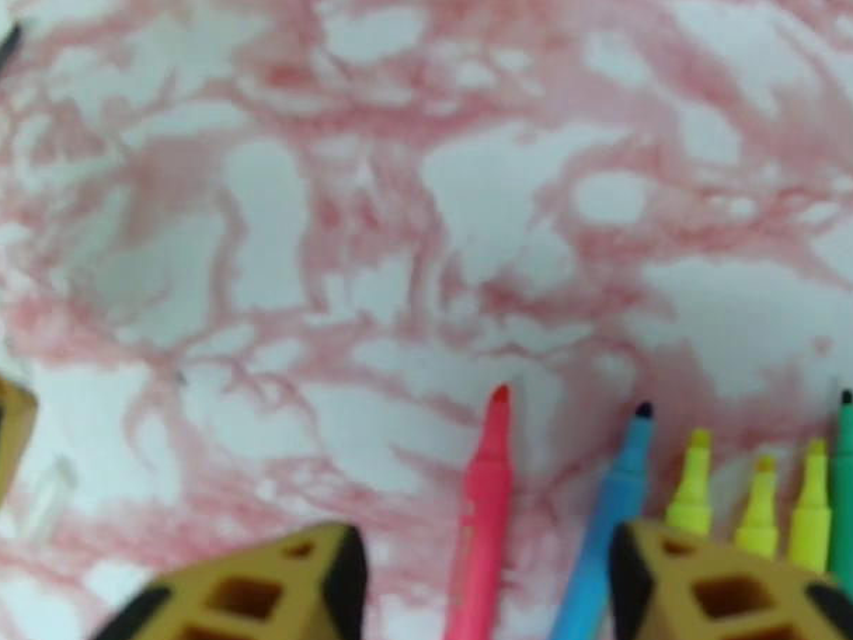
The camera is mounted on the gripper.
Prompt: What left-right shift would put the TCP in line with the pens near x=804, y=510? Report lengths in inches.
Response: Roughly 4.2 in to the right.

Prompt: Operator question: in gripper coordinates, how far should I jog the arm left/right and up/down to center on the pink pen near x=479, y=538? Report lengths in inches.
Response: The gripper should go 0.3 in to the left and 2.6 in down.

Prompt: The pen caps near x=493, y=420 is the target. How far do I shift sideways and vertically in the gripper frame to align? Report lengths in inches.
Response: The sideways and vertical offset from the gripper's axis to the pen caps near x=493, y=420 is 0.1 in to the left and 1.8 in down.

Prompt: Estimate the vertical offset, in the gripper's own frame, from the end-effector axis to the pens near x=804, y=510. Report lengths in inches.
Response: The up/down move of the end effector in its own frame that lines it up with the pens near x=804, y=510 is 2.7 in down.

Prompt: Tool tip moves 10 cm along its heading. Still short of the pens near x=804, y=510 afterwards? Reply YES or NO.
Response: NO.

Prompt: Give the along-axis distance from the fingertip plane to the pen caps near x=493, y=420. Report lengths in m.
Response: Approx. 0.088 m.

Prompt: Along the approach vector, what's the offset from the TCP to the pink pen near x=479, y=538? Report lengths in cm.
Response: Approximately 5.3 cm.

